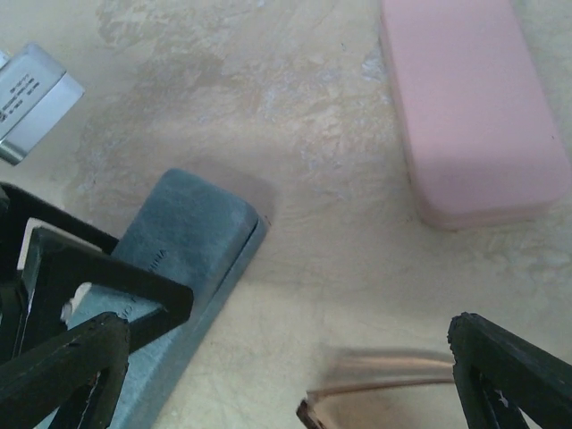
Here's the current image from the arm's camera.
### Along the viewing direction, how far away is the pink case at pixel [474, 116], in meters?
0.179

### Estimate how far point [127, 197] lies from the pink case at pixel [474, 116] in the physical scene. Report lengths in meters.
0.232

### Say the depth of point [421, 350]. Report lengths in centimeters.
18.0

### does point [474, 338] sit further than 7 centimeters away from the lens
yes

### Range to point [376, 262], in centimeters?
19.9

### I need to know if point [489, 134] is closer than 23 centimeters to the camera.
yes

